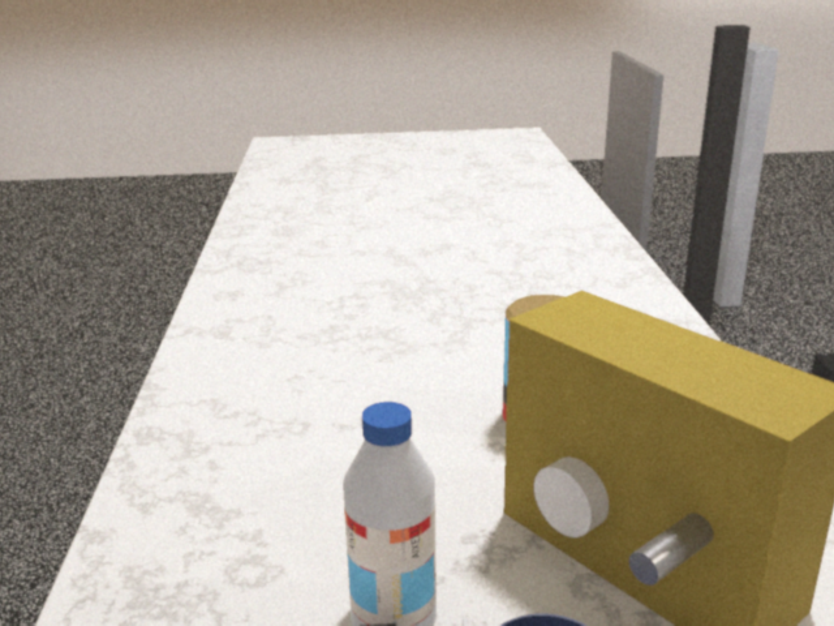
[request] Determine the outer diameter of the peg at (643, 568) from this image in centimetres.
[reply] 2.0 cm
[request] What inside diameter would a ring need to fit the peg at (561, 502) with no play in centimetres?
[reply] 5.0 cm
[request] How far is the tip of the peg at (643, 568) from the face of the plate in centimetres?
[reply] 5.4 cm
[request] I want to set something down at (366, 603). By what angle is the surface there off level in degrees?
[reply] 90 deg
